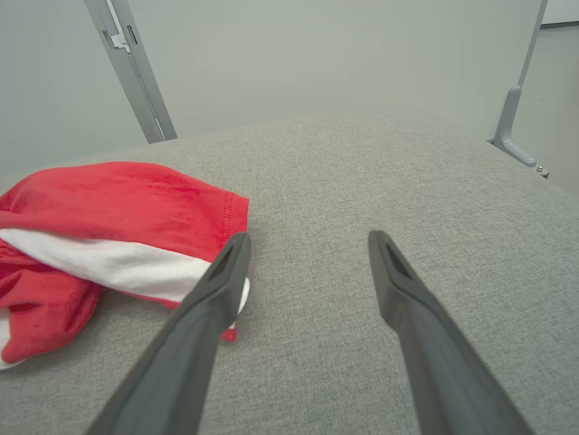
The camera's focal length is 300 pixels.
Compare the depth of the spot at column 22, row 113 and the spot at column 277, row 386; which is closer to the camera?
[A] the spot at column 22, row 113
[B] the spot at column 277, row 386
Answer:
[B] the spot at column 277, row 386
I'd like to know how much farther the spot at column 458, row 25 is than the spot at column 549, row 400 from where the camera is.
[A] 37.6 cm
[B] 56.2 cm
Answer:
[B] 56.2 cm
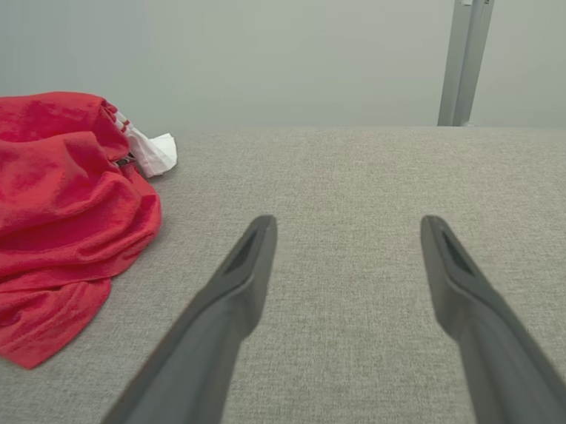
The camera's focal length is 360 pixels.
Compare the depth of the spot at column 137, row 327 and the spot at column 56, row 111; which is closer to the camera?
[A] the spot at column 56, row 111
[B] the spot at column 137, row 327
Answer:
[B] the spot at column 137, row 327
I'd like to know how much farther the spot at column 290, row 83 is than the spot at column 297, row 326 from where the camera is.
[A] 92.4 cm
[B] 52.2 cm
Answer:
[B] 52.2 cm
